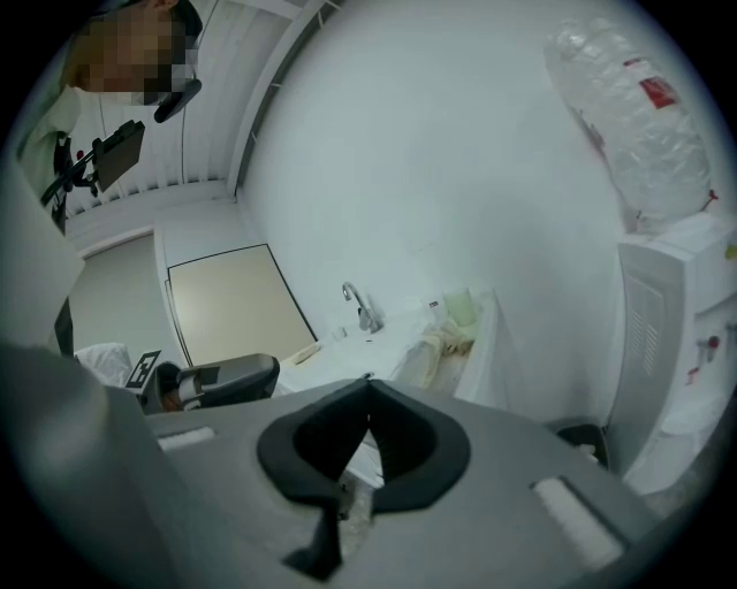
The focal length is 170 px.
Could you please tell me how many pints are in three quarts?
Six pints.
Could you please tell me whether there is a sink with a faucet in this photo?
Yes, there is.
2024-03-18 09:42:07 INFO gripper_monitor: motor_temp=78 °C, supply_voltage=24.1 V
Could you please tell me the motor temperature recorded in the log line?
The recorded motor temperature is 78 °C.
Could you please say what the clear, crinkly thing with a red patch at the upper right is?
It looks like a bulging, clear plastic bag with a red mark on it.
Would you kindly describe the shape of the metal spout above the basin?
It is curved over at the top, like a hook.
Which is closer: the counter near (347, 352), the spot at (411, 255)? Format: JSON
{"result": "spot at (411, 255)"}
